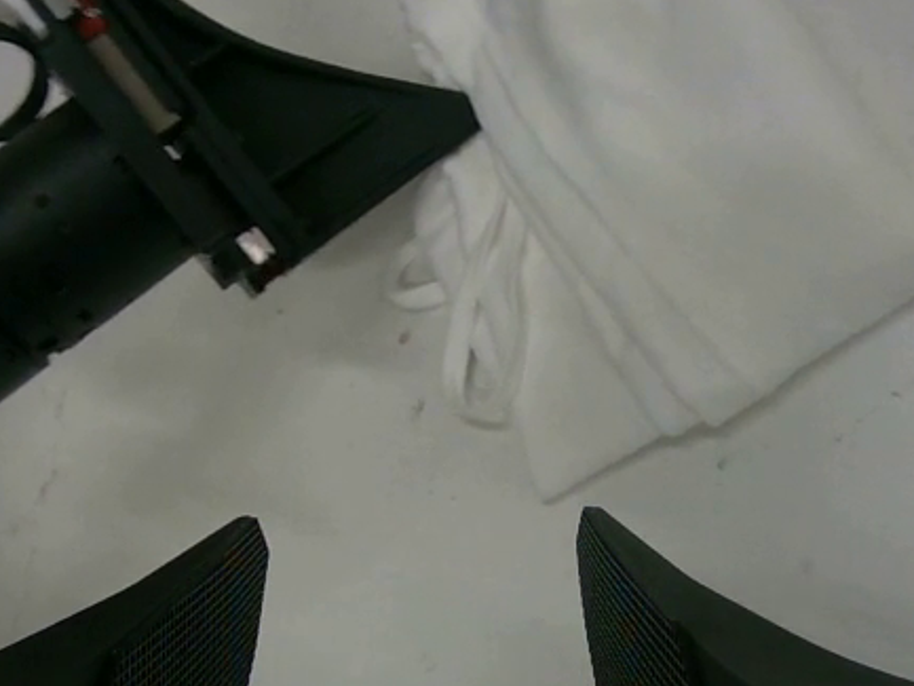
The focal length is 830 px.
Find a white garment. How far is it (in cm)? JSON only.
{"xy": [699, 205], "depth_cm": 23.0}
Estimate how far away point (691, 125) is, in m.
0.23
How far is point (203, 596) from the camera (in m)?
0.11
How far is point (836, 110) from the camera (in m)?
0.21
